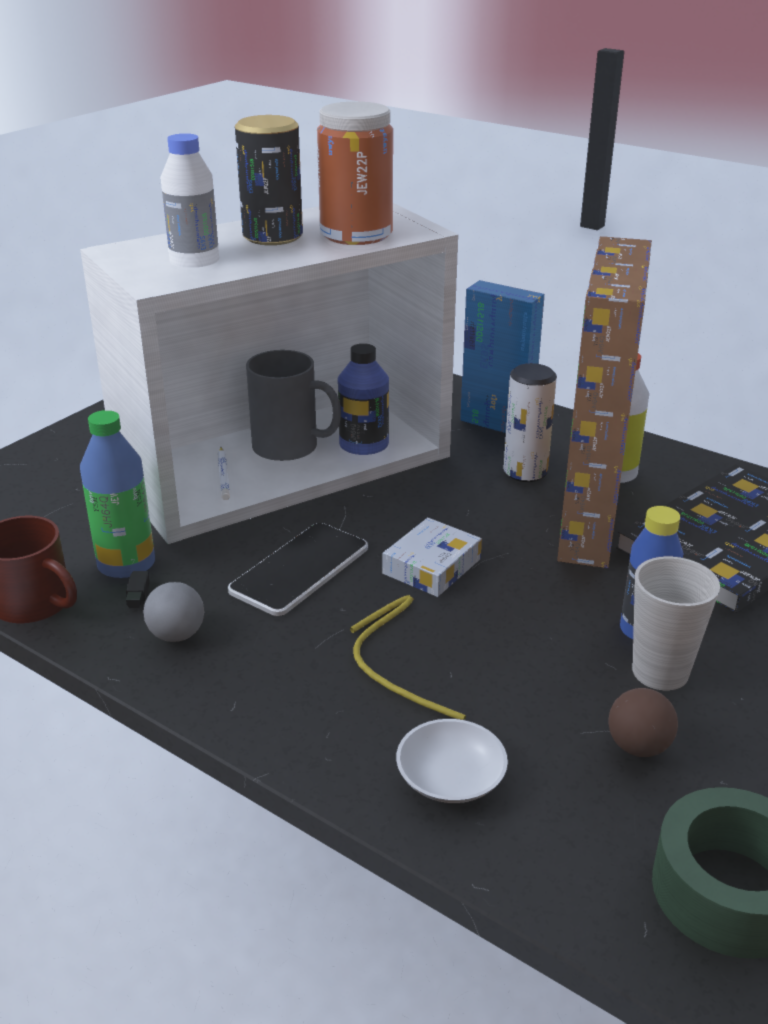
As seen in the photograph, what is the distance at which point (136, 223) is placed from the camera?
436.2cm

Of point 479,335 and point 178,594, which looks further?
point 479,335

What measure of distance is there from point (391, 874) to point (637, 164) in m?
4.845

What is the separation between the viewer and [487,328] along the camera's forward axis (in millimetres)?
1332

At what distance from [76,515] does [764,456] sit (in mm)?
2042

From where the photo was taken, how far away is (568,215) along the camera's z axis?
445.6 centimetres

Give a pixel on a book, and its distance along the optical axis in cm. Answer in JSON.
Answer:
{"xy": [723, 533], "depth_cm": 115.9}

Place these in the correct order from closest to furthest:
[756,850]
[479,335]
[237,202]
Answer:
[756,850]
[479,335]
[237,202]

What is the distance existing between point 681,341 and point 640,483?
2.243m

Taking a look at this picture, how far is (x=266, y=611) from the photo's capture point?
107.5 cm

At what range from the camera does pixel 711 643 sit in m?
1.037

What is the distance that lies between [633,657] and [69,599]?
0.536 m

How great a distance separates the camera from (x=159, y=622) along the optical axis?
1.006 meters

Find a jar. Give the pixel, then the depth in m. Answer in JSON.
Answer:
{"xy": [355, 172], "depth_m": 1.113}

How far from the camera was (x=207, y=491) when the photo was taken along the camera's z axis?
1.239 metres

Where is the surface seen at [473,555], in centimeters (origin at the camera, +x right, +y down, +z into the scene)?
(9.4, 4.6, 113.7)

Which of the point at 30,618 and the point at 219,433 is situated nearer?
the point at 30,618

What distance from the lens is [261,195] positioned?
3.697ft

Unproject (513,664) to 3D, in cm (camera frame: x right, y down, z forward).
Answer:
(12.1, 14.3, 101.1)
